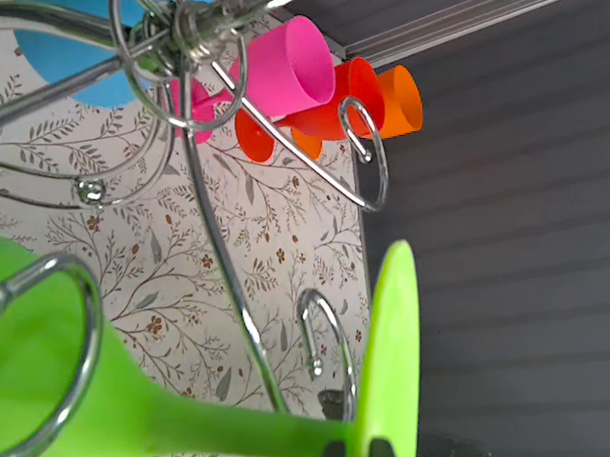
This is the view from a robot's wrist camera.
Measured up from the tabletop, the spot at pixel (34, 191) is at 0 cm.
